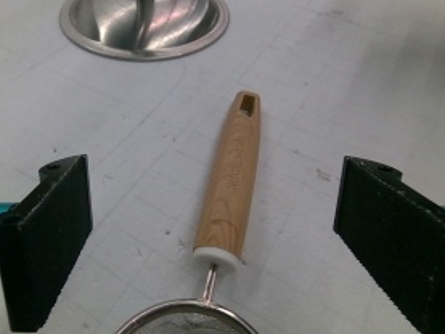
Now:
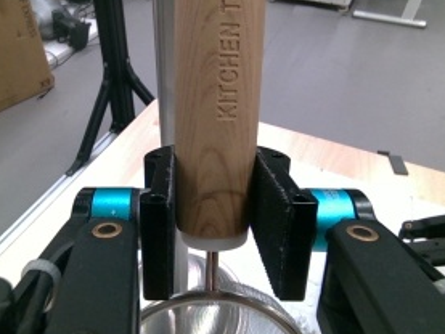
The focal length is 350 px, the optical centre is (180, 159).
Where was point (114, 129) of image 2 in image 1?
hidden
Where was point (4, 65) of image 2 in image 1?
out of view
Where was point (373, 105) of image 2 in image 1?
hidden
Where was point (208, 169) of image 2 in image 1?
moved
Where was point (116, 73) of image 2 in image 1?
out of view
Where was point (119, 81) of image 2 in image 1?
out of view
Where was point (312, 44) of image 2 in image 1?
out of view
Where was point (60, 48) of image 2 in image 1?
out of view
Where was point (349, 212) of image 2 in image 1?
on the gripper
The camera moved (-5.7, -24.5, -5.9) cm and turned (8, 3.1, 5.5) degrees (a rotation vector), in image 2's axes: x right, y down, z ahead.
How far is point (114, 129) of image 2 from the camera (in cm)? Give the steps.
Same point in image 1: hidden, so can't triangulate
Depth by eye ≈ 159.0 cm
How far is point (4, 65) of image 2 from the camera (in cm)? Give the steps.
Same point in image 1: out of view, so can't triangulate
Depth by eye ≈ 164.5 cm
